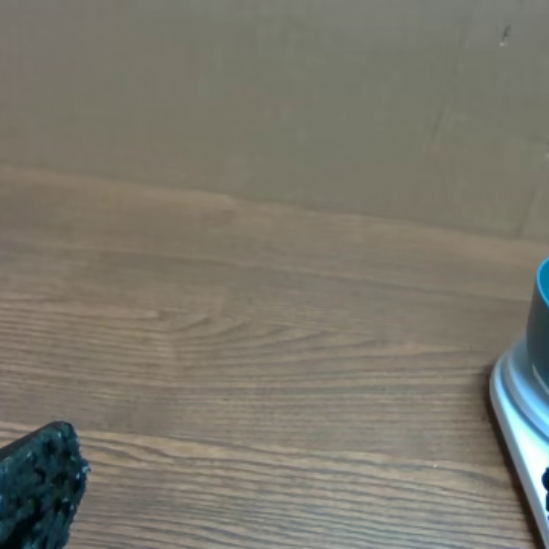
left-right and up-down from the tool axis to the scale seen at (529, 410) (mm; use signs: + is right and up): (130, -144)
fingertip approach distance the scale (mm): 174
